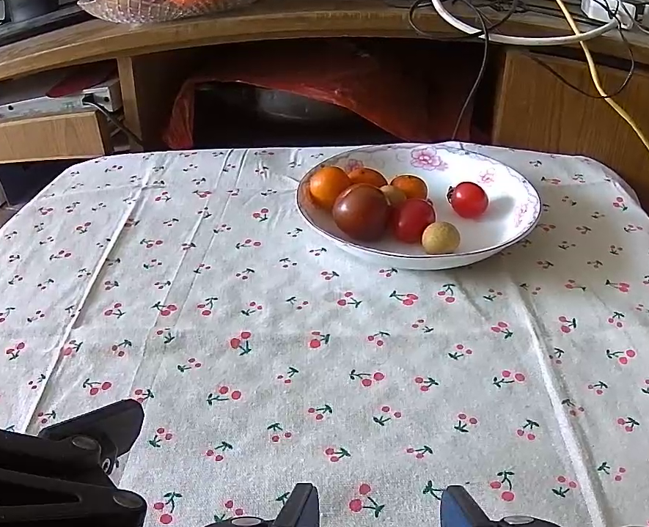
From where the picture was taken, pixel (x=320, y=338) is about 322 millimeters away.
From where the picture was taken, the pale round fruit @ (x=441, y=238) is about 364 millimeters away.
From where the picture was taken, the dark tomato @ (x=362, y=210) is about 375 millimeters away.
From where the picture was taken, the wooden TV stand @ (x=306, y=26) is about 495 millimeters away.
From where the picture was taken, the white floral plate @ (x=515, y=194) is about 412 millimeters away.
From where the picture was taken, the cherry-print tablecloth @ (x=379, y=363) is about 305 millimeters away.
